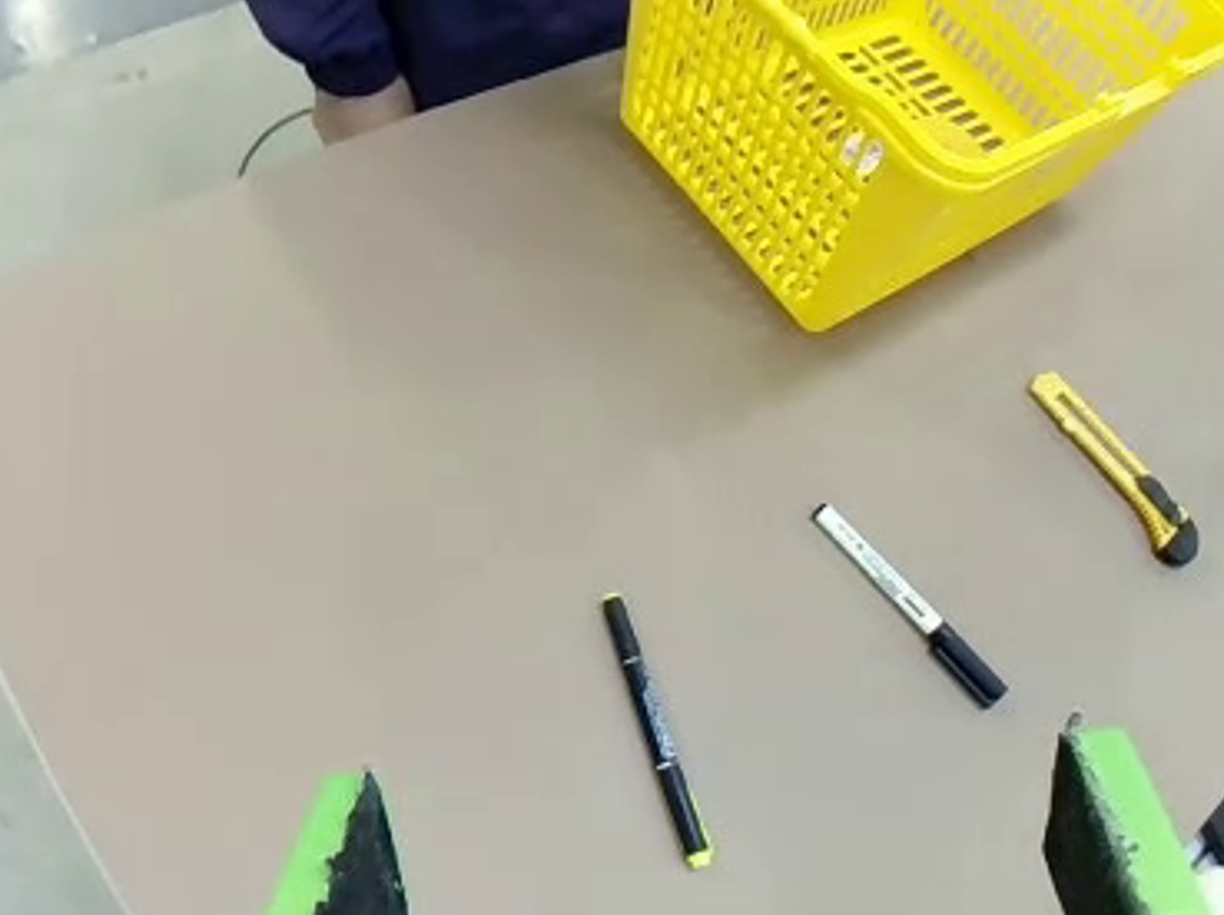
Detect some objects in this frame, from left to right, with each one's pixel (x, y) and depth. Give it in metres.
black marker pen: [694, 840], 0.513 m
white marker with black cap: [943, 641], 0.597 m
yellow utility knife: [1172, 532], 0.671 m

